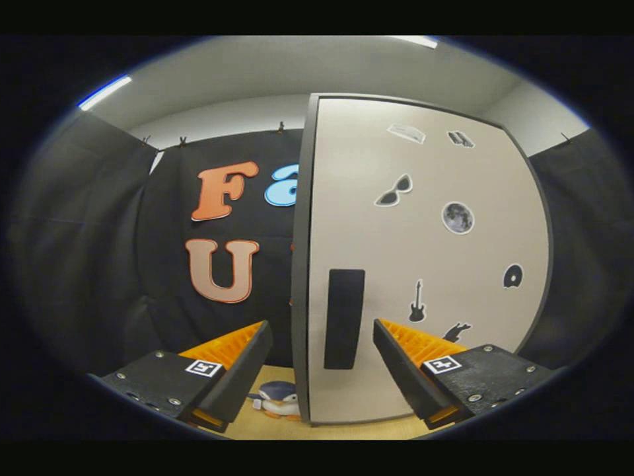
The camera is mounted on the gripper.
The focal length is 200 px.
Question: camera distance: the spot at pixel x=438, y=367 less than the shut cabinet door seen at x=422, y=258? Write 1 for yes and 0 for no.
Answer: 1

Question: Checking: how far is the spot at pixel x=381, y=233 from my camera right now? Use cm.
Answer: 21.3 centimetres

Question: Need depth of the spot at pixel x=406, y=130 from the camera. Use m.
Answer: 0.225 metres

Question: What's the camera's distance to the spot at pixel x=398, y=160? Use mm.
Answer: 221 millimetres

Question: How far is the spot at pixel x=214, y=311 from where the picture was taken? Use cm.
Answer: 71.0 centimetres

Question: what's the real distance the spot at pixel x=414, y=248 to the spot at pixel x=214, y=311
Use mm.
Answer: 815 millimetres

